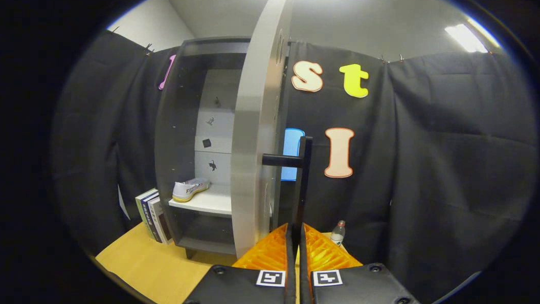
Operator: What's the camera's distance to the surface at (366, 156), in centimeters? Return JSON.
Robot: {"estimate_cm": 47.3}
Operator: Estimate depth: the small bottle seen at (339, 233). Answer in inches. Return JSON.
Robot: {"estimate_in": 13.5}
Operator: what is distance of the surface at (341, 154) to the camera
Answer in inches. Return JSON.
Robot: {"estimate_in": 18.1}
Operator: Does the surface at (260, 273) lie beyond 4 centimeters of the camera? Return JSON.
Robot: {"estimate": true}
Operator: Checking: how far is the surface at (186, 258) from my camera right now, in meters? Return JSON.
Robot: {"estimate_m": 0.289}
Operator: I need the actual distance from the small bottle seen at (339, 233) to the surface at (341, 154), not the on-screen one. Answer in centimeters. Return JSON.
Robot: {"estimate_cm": 25.6}
